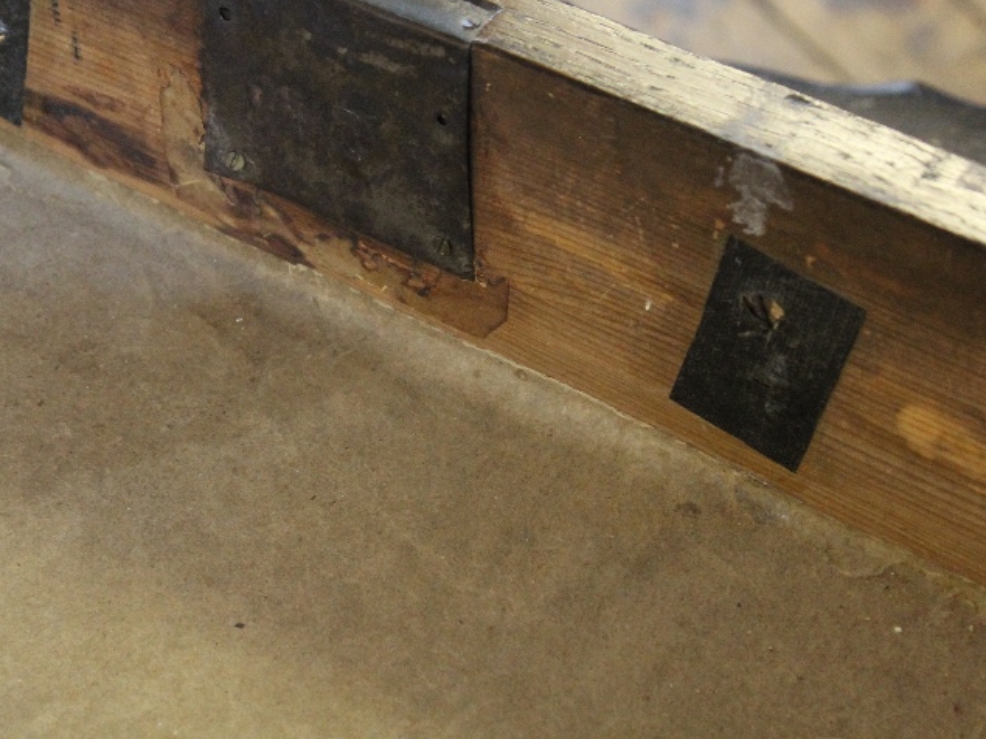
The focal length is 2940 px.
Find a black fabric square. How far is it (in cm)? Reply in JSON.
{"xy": [766, 353], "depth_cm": 65.7}
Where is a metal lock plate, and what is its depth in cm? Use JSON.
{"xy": [340, 86], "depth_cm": 67.0}
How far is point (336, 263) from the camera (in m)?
0.721
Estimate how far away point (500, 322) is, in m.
0.704
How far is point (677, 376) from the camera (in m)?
0.681
